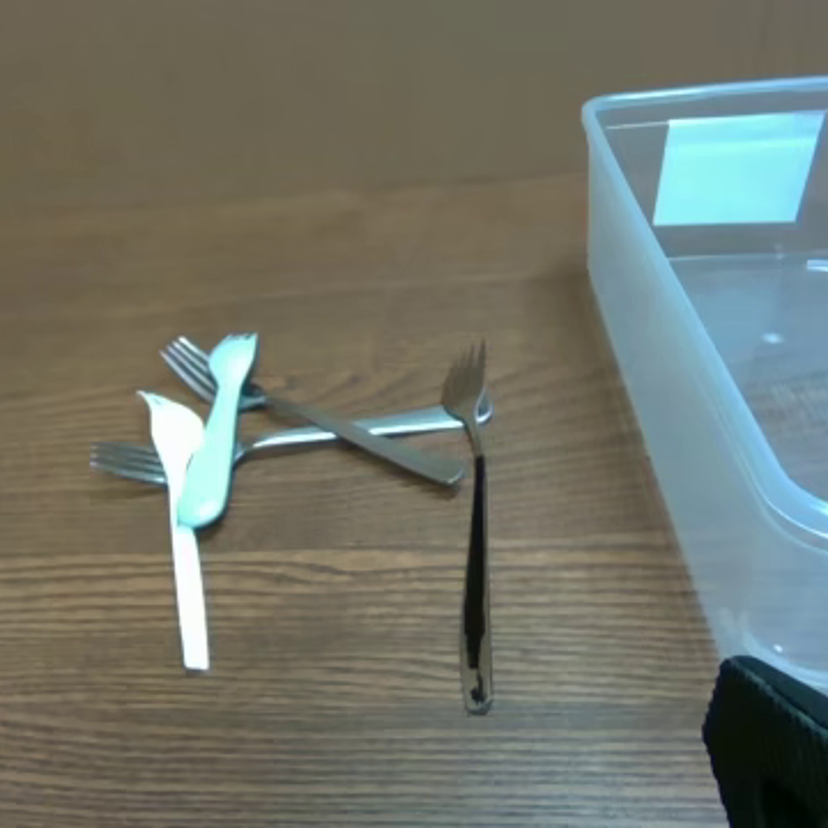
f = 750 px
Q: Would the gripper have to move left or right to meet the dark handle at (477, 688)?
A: right
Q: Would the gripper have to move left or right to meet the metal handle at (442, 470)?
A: right
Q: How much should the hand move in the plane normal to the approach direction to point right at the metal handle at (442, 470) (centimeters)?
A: 4.2 to the right; 9.9 down
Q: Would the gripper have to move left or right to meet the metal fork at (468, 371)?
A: right
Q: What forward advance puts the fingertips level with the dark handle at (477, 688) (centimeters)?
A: 11.9
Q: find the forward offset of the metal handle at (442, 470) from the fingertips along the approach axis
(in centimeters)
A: 22.3
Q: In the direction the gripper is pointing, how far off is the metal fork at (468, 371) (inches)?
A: 11.7
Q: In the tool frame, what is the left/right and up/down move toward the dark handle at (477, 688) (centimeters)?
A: 4.4 to the right; 12.5 down
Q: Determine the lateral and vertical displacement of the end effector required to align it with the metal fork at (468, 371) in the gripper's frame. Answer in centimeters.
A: 6.2 to the right; 8.1 down
